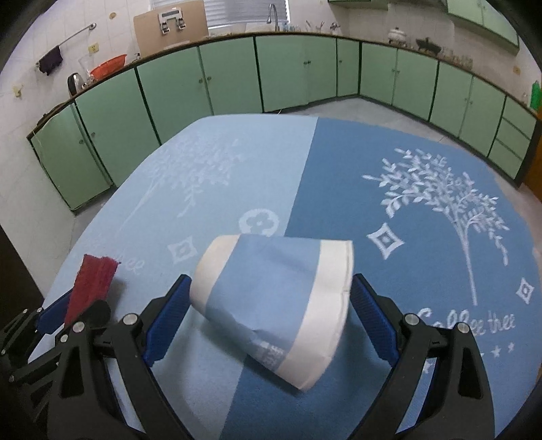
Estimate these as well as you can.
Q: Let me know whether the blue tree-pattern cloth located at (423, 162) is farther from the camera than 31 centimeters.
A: no
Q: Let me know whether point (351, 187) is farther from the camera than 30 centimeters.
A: no
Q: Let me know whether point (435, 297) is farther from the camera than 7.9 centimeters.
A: yes
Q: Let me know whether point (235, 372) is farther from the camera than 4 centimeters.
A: yes
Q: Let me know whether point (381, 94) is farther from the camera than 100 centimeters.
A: yes
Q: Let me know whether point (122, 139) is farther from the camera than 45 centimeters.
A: yes
